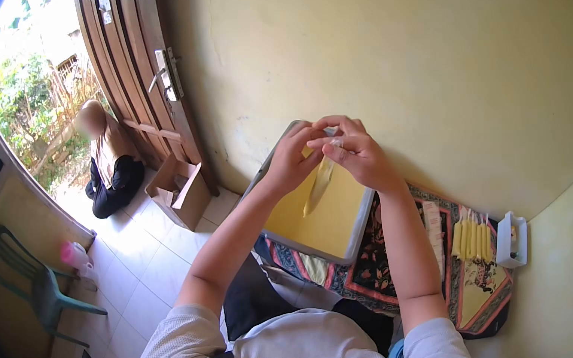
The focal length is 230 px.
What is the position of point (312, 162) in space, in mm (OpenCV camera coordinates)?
(45, -28, 394)

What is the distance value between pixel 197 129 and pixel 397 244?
1.134 m

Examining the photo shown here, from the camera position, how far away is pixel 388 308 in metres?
0.516

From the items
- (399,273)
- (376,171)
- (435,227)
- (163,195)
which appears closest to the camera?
(376,171)

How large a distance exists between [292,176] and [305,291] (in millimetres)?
1088

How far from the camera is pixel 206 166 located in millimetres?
1388

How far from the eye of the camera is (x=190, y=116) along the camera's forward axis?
1117 mm

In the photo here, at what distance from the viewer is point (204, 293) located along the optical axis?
1.257 ft

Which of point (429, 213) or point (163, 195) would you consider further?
point (163, 195)

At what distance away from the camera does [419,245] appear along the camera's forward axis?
0.339 m

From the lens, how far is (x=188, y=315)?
29.4cm

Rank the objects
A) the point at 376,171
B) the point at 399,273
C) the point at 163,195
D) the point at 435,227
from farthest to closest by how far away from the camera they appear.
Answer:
1. the point at 163,195
2. the point at 435,227
3. the point at 399,273
4. the point at 376,171

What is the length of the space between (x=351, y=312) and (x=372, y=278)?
0.430 metres

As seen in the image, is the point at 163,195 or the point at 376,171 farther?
the point at 163,195

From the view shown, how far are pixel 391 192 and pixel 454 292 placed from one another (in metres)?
0.511

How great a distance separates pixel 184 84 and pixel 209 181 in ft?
2.223

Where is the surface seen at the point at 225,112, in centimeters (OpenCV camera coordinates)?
(-27.3, -29.2, 96.8)

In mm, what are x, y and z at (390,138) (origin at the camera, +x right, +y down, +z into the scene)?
(322, -127, 657)

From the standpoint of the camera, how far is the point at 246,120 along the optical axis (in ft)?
3.123

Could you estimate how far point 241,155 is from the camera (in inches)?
45.85

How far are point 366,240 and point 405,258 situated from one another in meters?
0.282

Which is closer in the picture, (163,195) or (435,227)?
(435,227)

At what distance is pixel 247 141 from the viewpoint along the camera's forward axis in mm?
1054
